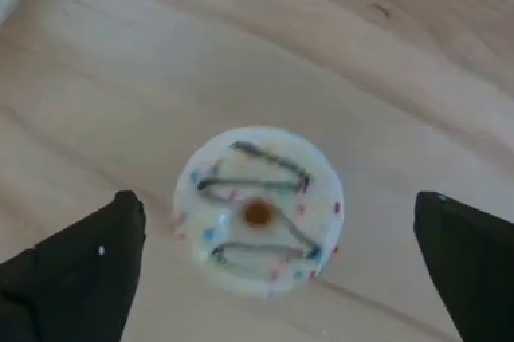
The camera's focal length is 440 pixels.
Question: Distance from the end of the fingers to the small white donut at column 259, row 212, please. In cm, please. A rough figure will do.
Answer: ~1 cm

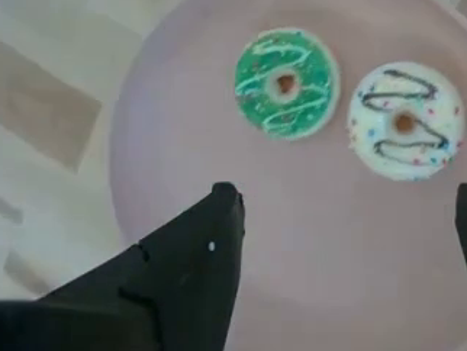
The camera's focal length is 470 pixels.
Question: Distance from the end of the fingers to the pink plate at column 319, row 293, please. In cm, please. A rough figure will do.
Answer: ~14 cm

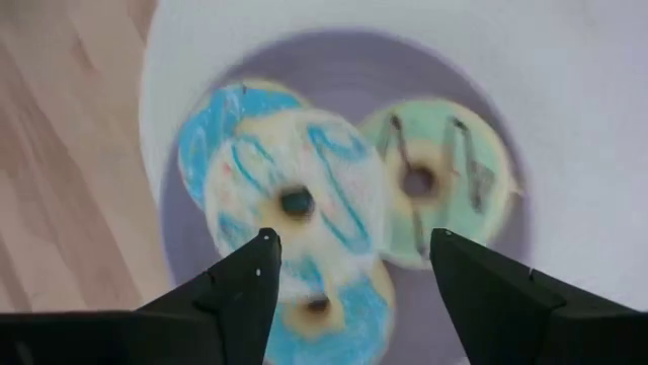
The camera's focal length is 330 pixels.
Question: Distance from the end of the fingers to the green donut at column 435, row 177, please. In cm, please. A rough figure will do.
Answer: ~7 cm

